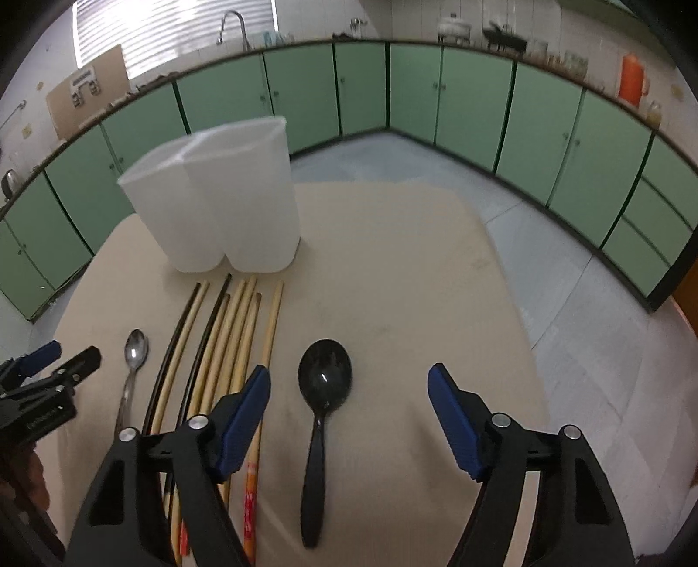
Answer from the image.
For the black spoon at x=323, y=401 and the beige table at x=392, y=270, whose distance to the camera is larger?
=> The beige table
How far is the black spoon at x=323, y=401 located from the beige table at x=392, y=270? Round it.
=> 5 inches
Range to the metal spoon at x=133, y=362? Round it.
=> 7 inches
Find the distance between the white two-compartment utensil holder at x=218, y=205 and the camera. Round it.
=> 7 inches
